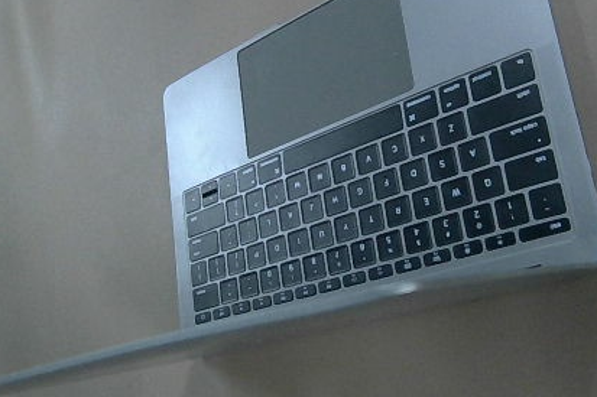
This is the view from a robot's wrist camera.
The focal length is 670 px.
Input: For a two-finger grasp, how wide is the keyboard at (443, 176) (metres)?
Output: I'd put it at 0.102 m.
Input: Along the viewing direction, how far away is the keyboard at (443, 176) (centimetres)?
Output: The depth is 37.8 cm.
